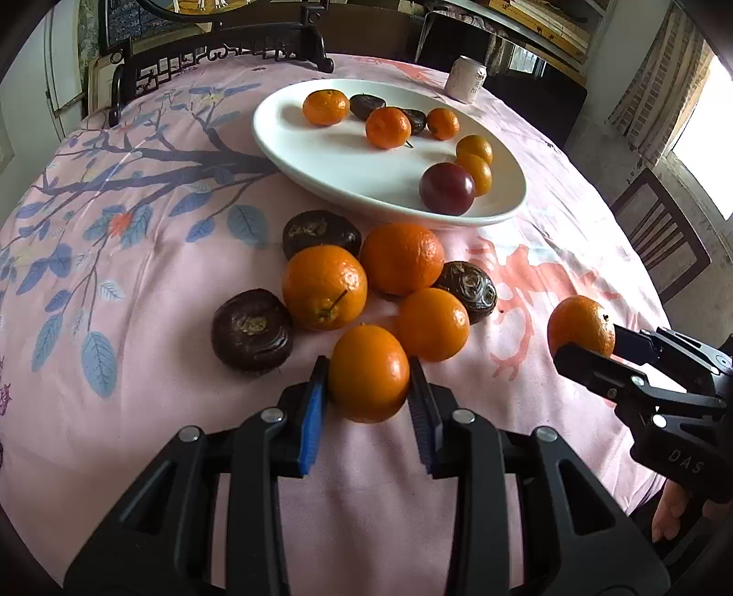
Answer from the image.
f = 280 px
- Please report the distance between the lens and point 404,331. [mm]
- It's about 130 mm away.
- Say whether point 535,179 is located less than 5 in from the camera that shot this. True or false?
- false
